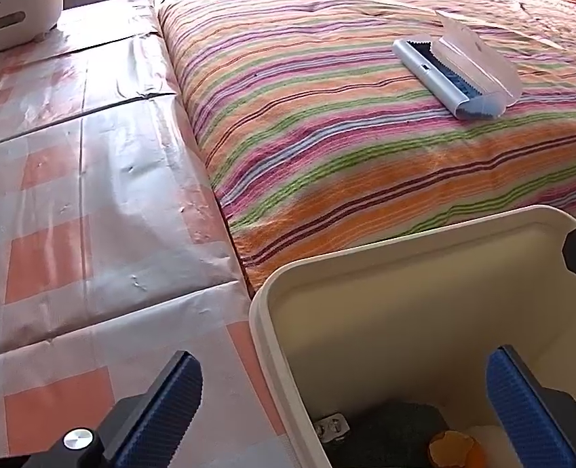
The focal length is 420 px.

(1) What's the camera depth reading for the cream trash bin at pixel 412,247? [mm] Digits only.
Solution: 209
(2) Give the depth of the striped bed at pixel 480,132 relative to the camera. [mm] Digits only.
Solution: 315
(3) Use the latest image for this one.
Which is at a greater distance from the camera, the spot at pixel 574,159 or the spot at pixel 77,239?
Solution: spot at pixel 574,159
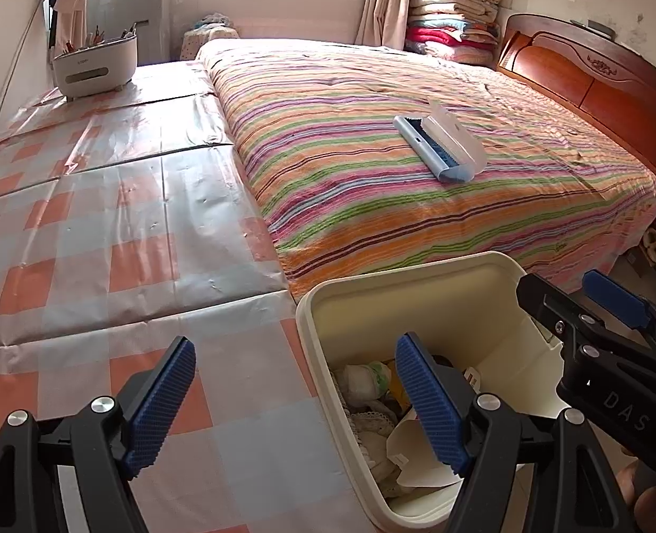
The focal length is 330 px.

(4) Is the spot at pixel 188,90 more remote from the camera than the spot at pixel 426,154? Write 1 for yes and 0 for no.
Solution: 1
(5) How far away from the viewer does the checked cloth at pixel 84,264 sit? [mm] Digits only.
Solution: 210
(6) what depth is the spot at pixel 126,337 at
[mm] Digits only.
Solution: 176
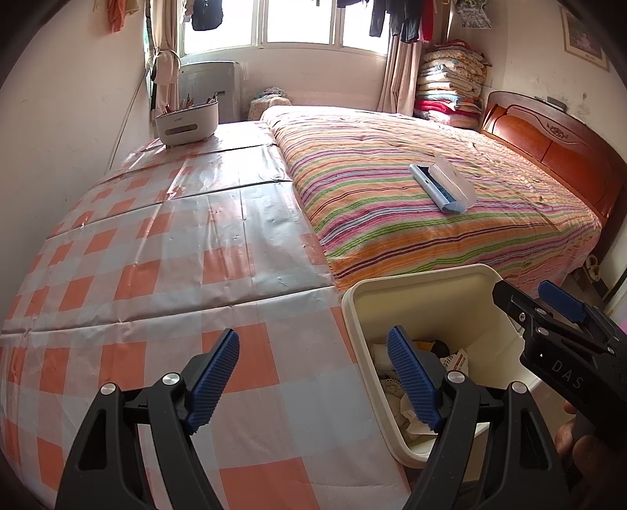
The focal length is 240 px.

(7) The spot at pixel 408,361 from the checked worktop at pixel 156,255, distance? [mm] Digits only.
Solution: 289
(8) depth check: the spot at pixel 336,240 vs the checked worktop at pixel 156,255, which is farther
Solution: spot at pixel 336,240
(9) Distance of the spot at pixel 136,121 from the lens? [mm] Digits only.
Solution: 900
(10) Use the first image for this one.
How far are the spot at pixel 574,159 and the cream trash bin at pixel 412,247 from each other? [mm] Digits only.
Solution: 263
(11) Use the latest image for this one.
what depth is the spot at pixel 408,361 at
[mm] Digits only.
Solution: 89
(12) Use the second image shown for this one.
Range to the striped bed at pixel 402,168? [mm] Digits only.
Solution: 372
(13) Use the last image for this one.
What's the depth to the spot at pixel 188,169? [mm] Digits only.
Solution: 450
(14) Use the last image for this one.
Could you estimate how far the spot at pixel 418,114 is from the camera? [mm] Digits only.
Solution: 2092
